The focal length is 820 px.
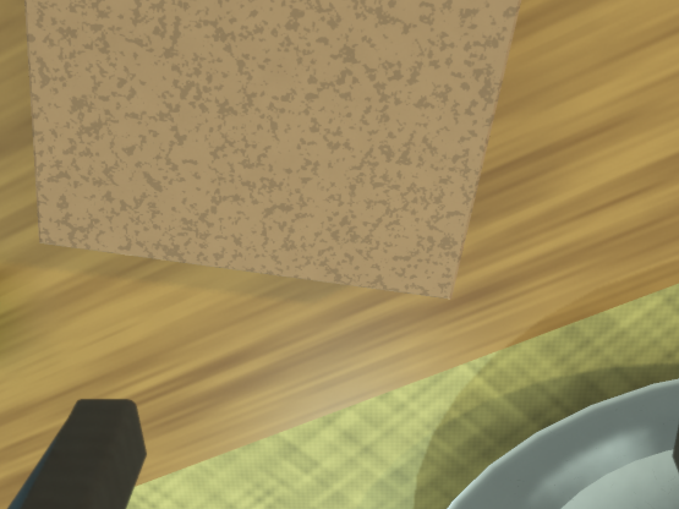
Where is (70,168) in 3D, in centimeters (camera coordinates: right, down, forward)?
(-7.0, -2.2, 21.7)

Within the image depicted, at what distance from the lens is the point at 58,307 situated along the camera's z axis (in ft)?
0.927

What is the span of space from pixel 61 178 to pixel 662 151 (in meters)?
0.171

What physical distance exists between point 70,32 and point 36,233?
0.089 m

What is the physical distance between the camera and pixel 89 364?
294 mm

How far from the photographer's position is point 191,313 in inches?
11.05

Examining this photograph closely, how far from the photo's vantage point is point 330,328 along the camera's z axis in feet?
0.921

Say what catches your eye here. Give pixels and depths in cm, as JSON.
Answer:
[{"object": "box", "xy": [268, 108], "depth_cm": 20.6}]

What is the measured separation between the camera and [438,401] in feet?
0.967

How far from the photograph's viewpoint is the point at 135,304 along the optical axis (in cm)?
28.0

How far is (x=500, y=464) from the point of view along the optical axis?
0.906ft

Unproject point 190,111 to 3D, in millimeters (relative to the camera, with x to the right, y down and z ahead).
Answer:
(-37, -36, 207)

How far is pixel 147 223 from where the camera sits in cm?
22.4
